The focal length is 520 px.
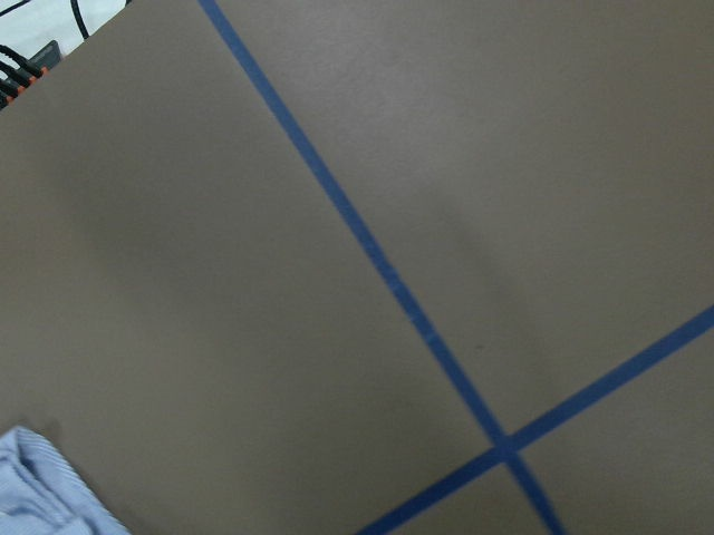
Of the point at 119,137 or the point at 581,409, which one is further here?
the point at 119,137

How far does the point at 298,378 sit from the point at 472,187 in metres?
0.16

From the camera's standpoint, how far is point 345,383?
1.059 feet

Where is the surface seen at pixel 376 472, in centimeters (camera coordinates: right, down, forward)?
(1.1, 12.6, 31.4)

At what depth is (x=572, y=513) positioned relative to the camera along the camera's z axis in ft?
0.96

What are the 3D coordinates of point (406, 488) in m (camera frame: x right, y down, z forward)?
(0.029, 0.134, 0.310)

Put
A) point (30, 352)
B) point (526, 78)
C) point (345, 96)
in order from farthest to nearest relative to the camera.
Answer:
point (30, 352) → point (345, 96) → point (526, 78)

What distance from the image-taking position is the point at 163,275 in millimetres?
353

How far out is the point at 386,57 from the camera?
1.108ft

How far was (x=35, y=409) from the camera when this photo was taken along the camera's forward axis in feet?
1.19

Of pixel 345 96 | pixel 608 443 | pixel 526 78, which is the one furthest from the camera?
pixel 345 96

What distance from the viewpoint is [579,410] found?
11.66 inches

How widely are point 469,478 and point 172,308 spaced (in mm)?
219

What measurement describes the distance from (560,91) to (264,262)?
0.701 feet

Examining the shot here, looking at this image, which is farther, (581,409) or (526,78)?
(526,78)

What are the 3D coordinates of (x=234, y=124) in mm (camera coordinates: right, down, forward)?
(-85, -97, 354)

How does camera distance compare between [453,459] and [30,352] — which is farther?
[30,352]

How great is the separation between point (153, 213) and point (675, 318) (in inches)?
13.22

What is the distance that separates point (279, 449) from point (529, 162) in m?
0.24

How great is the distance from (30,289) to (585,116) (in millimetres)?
394

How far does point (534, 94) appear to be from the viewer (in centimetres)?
31.7

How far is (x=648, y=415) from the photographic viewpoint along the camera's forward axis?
0.949 ft

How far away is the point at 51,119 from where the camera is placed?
38.3cm
